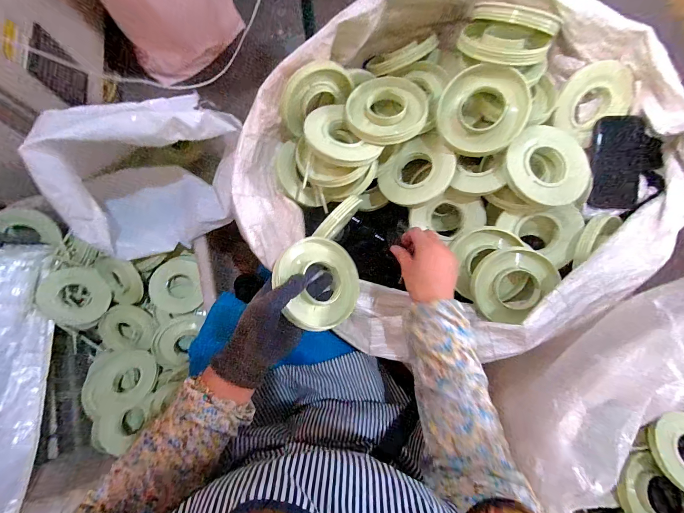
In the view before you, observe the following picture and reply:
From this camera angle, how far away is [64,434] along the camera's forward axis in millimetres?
640

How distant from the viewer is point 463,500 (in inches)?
11.44

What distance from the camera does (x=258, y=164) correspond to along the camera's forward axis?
51.6 centimetres

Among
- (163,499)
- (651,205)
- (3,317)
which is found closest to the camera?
(163,499)

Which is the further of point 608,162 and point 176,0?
point 176,0

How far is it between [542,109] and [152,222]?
0.802m

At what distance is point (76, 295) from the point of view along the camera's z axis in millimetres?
680

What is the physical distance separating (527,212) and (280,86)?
0.454 m

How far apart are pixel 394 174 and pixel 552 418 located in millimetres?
409

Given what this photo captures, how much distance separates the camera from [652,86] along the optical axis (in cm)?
47.4

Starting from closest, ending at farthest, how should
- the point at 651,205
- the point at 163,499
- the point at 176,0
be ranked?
1. the point at 163,499
2. the point at 651,205
3. the point at 176,0

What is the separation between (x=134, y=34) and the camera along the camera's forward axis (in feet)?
3.101

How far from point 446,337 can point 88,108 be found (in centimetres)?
63.9

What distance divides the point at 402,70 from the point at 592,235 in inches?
16.38

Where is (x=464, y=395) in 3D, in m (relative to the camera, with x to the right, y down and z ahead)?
(0.142, 0.162, 0.338)

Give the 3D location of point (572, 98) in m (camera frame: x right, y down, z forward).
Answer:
(0.387, -0.265, 0.490)

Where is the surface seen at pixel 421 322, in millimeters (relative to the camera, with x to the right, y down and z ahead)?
(101, 84, 371)

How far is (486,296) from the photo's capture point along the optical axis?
1.600 feet

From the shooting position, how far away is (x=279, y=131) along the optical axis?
522mm

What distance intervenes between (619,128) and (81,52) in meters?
1.351

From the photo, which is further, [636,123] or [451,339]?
[636,123]

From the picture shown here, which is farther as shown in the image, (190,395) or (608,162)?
(608,162)

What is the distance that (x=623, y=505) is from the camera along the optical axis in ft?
1.692
